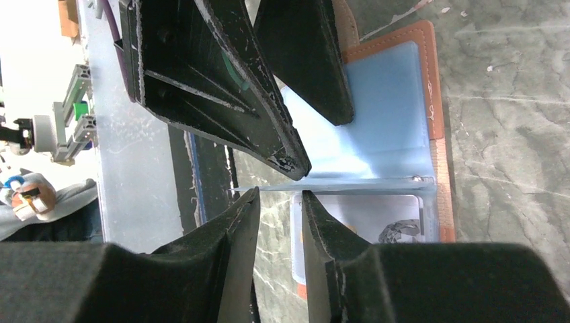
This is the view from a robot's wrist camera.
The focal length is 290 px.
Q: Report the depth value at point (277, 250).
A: 23.5 centimeters
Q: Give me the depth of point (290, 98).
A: 21.4 centimeters
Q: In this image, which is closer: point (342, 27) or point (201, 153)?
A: point (342, 27)
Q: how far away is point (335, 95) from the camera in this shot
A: 16.4 centimeters
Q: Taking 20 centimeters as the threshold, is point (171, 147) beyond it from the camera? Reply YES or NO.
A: YES
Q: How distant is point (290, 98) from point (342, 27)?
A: 6.0 centimeters
